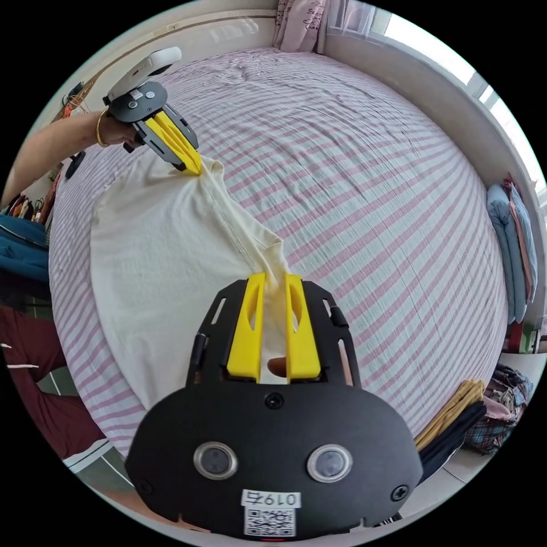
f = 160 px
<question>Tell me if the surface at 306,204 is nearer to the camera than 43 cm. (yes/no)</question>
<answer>Yes.</answer>
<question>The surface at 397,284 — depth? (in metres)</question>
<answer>0.197 m.</answer>
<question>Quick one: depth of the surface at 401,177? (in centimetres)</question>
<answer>22.2 cm.</answer>
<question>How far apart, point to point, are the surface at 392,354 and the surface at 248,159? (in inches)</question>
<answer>15.3 in.</answer>
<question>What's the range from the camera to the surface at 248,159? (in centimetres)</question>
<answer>22.8 cm.</answer>
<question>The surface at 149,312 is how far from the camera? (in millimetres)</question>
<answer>182 mm.</answer>
